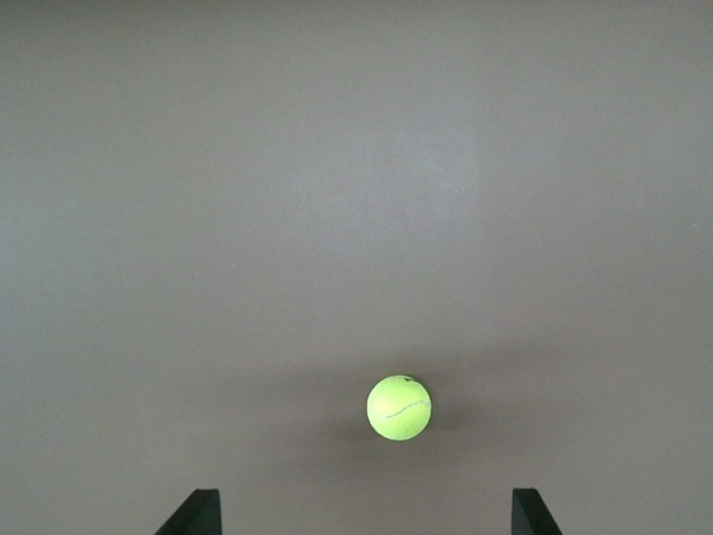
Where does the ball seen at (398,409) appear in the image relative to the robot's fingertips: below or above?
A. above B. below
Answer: A
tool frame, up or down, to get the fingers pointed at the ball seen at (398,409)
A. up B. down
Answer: B
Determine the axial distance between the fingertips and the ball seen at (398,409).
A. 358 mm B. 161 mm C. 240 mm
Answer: A
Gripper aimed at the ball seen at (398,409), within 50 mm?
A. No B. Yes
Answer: A
